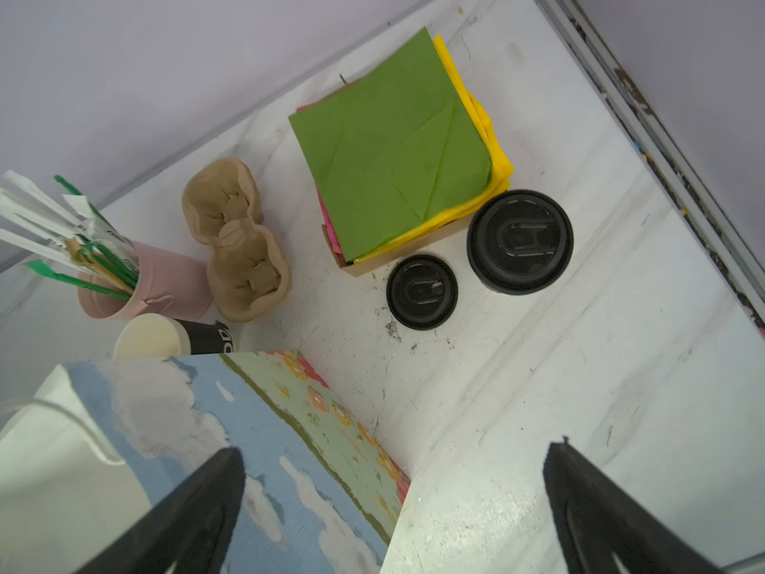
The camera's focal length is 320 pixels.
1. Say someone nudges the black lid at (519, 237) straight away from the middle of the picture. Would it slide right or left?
Right
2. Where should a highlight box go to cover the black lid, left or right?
Right
